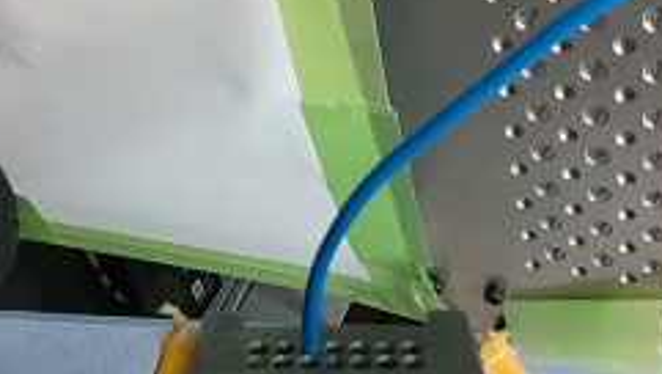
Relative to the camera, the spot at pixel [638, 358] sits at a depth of 36 centimetres.
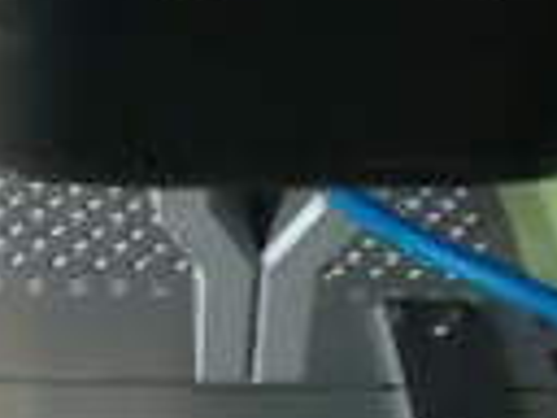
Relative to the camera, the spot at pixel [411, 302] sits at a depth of 65 centimetres.
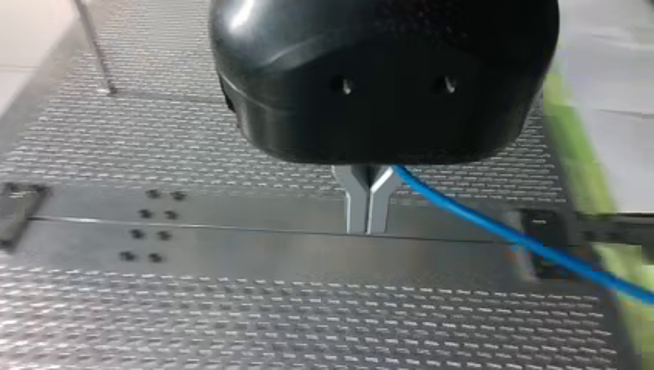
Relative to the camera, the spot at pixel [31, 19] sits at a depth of 164 centimetres.
